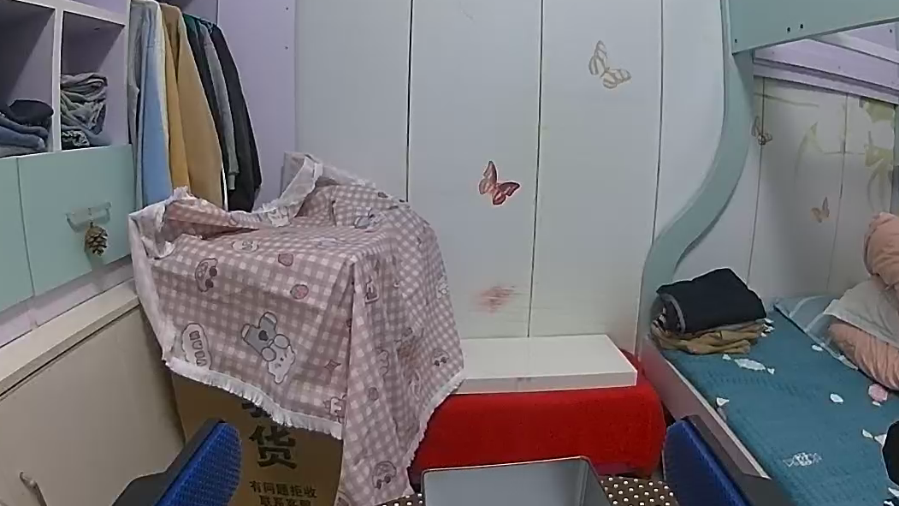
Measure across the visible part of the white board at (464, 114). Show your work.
Physical span ≈ 39.7 cm
Endpoints: (410, 113), (538, 116)
Span in pixels = √((538 − 410)² + (116 − 113)²) = 128 px
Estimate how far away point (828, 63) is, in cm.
146.9
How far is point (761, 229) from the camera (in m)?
1.667
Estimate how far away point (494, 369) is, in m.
1.514
